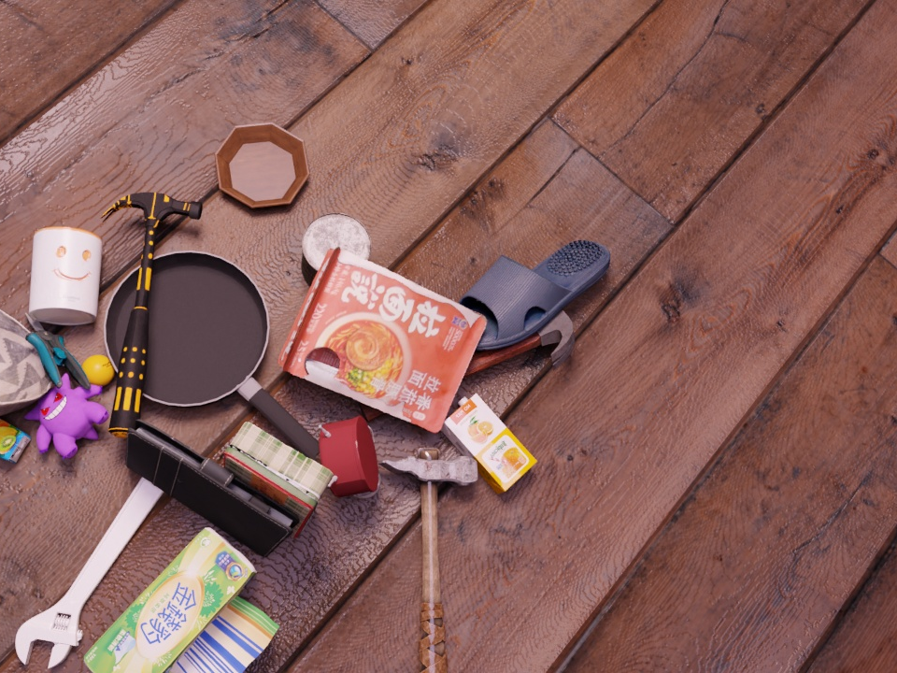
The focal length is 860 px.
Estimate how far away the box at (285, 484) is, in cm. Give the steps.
Edges: (226, 445), (316, 505)
Real size ≈ 12.4 cm
Size in pixels = sqrt((316 - 226)^2 + (505 - 445)^2) = 108 px
Distance = focal length * real size / size in pixels = 860 * 12.4 / 108 = 98.7 cm
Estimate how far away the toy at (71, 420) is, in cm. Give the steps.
Edges: (100, 386), (39, 451)
Real size ≈ 10.8 cm
Size in pixels = sqrt((100 - 39)^2 + (451 - 386)^2) = 89 px
Distance = focal length * real size / size in pixels = 860 * 10.8 / 89 = 104.4 cm
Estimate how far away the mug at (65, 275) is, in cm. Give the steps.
Edges: (65, 226), (65, 325)
Real size ≈ 12.4 cm
Size in pixels = 325 - 226 = 99 px
Distance = focal length * real size / size in pixels = 860 * 12.4 / 99 = 107.7 cm
